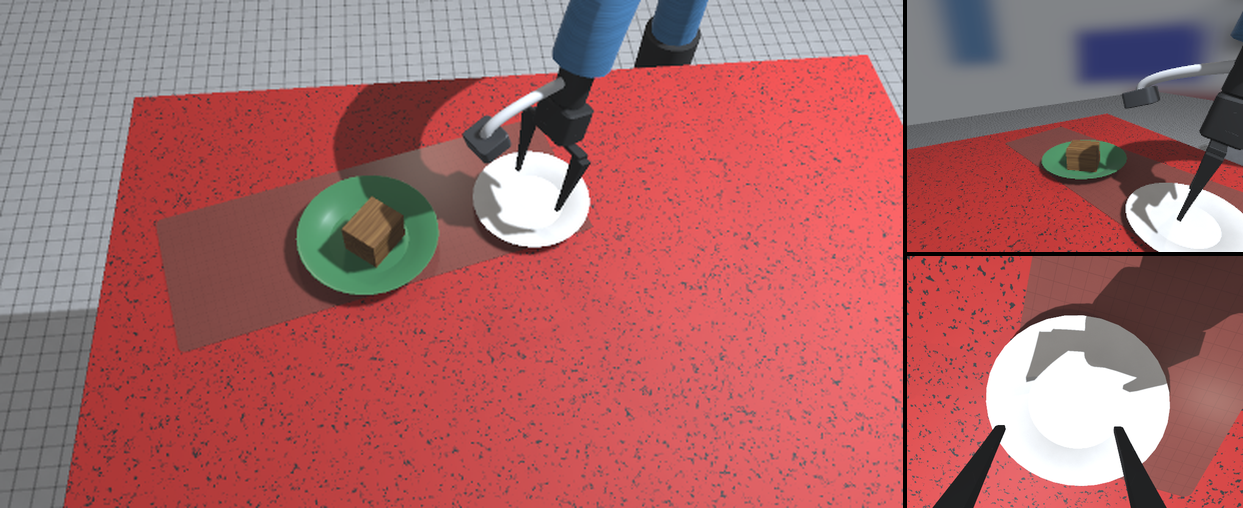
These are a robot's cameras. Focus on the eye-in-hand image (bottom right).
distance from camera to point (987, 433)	0.199m
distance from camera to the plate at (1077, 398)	0.174m
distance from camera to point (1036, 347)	0.156m
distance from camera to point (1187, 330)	0.153m
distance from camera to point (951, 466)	0.216m
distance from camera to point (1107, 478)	0.182m
